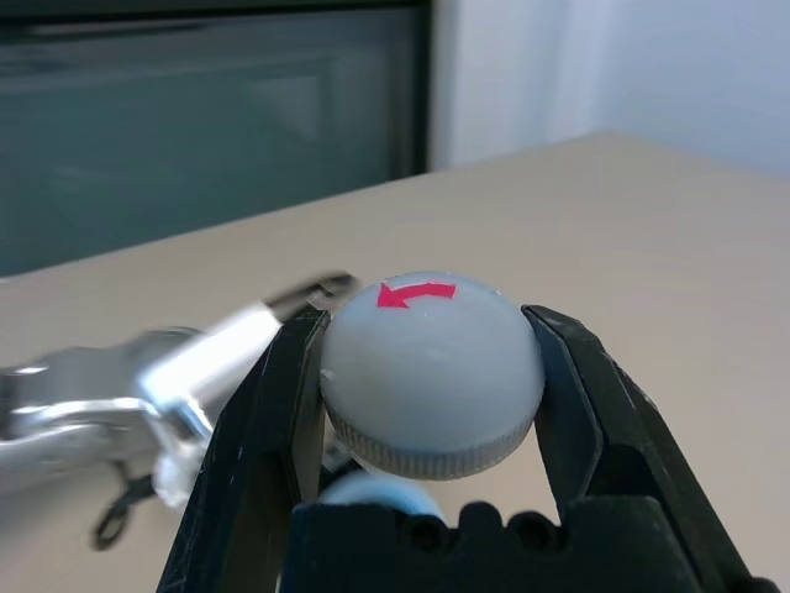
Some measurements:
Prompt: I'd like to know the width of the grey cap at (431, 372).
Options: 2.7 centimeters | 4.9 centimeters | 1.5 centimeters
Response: 4.9 centimeters

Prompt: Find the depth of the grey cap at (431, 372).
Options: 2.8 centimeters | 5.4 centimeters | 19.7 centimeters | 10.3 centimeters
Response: 10.3 centimeters

